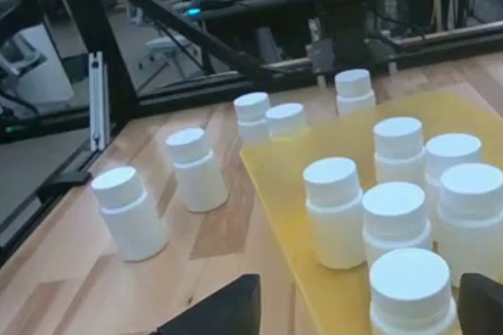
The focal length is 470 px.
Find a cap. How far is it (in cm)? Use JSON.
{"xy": [398, 131], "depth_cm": 33.5}
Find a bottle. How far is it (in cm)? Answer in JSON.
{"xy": [473, 196], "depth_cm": 25.5}
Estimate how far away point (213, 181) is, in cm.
42.9
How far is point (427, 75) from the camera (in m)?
0.657
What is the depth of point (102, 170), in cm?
58.2
